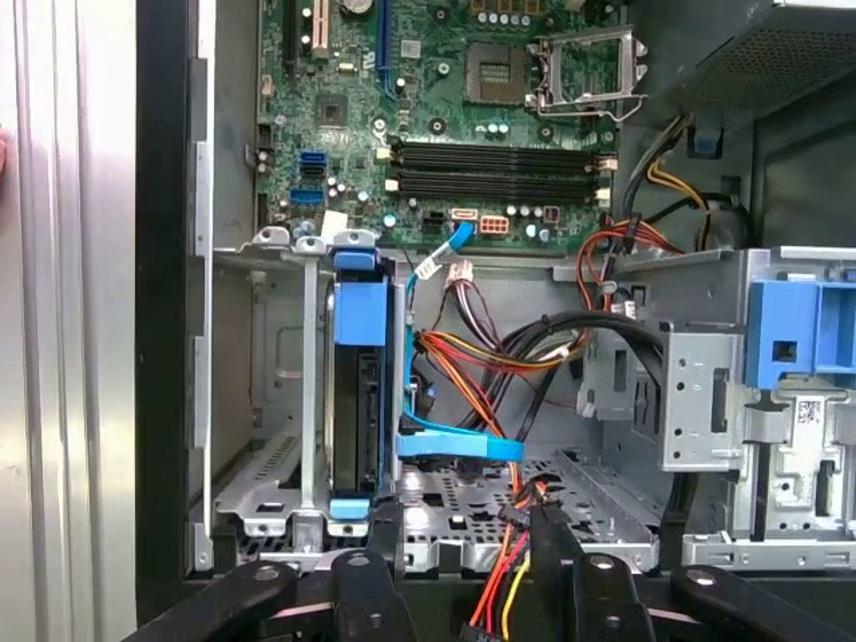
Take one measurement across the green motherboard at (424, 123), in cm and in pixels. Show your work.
Real span ≈ 24.1 cm
Edges: (258, 120), (614, 128)
Span in pixels = √((614 - 258)² + (128 - 120)²) = 356 px
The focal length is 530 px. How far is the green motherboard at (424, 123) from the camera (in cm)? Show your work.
Distance = focal length · real span / span in pixels = 530 · 24.1 / 356 = 35.9 cm
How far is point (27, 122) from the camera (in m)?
0.359
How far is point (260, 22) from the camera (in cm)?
34.7
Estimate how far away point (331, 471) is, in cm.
22.9
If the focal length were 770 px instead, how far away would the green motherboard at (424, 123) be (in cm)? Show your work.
Distance = focal length · real span / span in pixels = 770 · 24.1 / 356 = 52.1 cm
